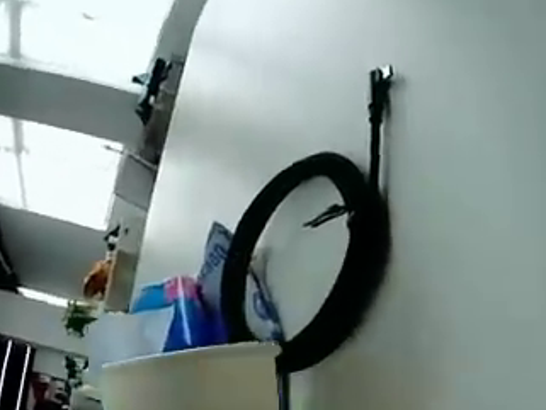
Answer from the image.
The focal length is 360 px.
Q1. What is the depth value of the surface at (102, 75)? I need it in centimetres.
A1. 254.7 centimeters

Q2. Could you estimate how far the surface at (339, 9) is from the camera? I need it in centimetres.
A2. 26.6 centimeters

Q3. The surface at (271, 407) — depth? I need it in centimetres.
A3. 9.8 centimeters

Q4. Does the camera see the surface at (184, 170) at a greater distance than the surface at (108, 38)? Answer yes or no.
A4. no

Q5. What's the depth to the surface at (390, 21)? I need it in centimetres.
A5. 19.7 centimeters

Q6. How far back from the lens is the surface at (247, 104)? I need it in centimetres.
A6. 42.4 centimeters

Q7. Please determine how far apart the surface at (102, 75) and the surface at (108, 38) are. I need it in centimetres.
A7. 37.2 centimeters

